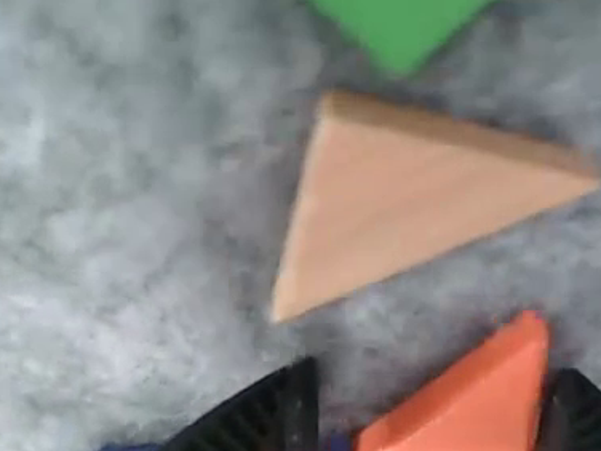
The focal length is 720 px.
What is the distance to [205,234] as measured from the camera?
0.106 meters

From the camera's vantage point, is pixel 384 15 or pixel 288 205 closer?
pixel 384 15

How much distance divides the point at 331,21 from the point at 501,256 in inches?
1.67

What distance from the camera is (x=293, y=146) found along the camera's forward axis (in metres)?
0.097

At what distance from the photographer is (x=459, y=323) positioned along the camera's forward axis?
0.113 m

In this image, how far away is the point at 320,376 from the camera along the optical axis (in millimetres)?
122

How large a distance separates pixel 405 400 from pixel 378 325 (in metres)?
0.018

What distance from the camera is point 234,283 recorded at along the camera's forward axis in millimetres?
111

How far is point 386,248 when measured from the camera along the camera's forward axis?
0.099m

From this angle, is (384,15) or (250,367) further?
(250,367)

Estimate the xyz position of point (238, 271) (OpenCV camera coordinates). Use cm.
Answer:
(-0.9, 0.7, 11.0)

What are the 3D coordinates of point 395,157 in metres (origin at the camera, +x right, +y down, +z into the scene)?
(0.012, -0.008, 0.091)

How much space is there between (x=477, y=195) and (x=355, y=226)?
1.7 centimetres

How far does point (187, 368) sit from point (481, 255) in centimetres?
5.3

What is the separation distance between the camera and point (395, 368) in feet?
0.392

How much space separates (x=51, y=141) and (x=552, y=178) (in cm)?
6.6

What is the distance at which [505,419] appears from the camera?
114 millimetres

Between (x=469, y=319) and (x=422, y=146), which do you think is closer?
(x=422, y=146)

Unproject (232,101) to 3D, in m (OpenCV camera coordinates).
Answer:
(-0.009, -0.016, 0.094)

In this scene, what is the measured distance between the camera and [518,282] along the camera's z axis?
10.7 cm

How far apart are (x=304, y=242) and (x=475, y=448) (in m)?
0.049
